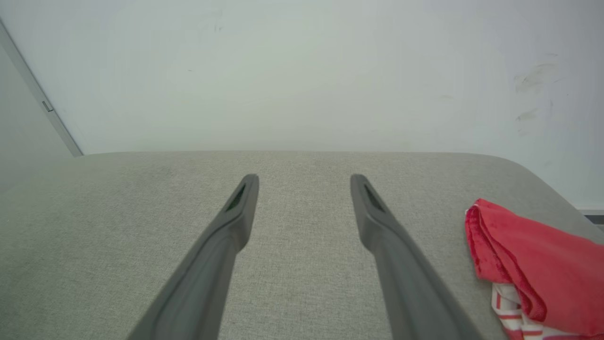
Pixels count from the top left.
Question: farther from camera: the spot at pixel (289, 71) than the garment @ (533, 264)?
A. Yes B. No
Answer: A.

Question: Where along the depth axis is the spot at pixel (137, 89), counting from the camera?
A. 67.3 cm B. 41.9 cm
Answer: A.

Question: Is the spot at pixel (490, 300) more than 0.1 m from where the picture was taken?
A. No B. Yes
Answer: B.

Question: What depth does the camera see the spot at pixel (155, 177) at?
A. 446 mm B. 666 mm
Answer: A.

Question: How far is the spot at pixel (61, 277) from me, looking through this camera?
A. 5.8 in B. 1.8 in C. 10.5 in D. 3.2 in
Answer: C.

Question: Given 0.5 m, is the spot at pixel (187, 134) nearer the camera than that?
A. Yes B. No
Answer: B.

